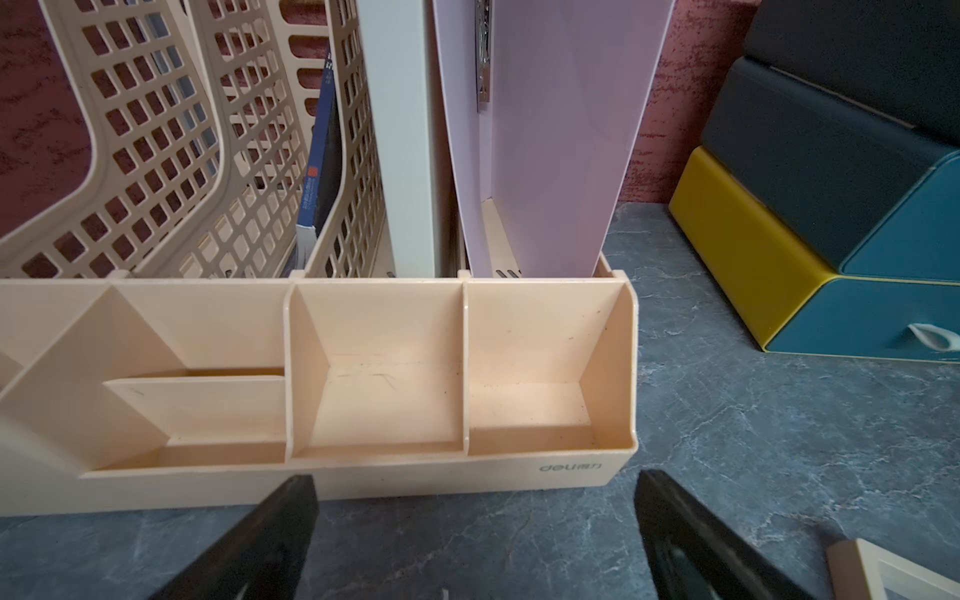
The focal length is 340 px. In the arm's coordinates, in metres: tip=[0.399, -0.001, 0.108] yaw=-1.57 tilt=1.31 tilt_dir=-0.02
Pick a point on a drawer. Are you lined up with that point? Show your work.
Drawer: pixel (858, 232)
Going straight down, the gripper lands at: (463, 573)
Offset right in the image ≈ 0.237 m
Offset up in the image ≈ 0.140 m
Image right, in the arm's axes = (cos(yaw), sin(yaw)) = (cos(-1.57), sin(-1.57)) = (0.001, -1.000)
Image up, in the arm's axes = (-sin(yaw), cos(yaw)) = (1.000, 0.001)
Move = offset right × image right + offset up × image up = 0.237 × (0.001, -1.000) + 0.140 × (1.000, 0.001) = (0.140, -0.237) m
New position = tip + move = (0.399, -0.001) + (0.140, -0.237) = (0.539, -0.238) m
Distance to move = √(0.140² + (-0.237)²) = 0.275 m
Lined up (within 0.02 m)? 0.275 ≥ 0.02, so no
